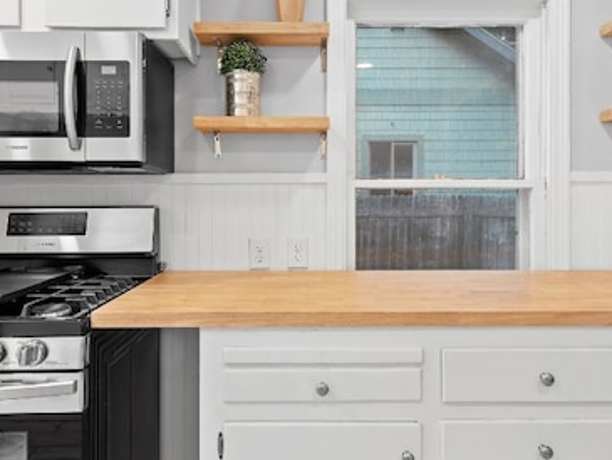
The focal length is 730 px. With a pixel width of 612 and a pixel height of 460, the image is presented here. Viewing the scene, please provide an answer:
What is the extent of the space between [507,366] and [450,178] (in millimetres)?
1109

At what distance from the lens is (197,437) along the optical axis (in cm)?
259

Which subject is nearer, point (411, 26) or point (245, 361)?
point (245, 361)

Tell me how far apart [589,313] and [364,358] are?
1.72 ft

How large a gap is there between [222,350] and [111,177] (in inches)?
41.6

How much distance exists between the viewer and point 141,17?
211 centimetres

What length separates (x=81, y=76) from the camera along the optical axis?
81.5 inches

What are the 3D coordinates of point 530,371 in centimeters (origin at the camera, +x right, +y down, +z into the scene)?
(52, 33, 170)

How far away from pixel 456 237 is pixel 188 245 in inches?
38.5

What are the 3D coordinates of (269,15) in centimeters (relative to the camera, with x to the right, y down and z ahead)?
(-13, -75, 256)

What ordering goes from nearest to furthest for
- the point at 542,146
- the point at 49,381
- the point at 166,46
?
the point at 49,381
the point at 166,46
the point at 542,146

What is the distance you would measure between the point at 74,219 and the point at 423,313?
1.31m

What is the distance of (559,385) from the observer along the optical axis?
1.71 m

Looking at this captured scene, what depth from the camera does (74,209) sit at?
246 centimetres

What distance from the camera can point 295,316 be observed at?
5.56 feet

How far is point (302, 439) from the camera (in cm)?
170

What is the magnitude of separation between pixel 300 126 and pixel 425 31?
2.21 ft

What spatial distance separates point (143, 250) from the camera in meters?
2.43

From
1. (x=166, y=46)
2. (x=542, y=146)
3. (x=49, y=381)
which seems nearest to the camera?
(x=49, y=381)

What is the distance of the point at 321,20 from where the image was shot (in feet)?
8.40

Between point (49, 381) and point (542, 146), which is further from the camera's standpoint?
point (542, 146)

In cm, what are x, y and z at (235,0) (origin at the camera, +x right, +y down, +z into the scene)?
(-25, -80, 256)

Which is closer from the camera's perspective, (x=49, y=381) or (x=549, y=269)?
(x=49, y=381)
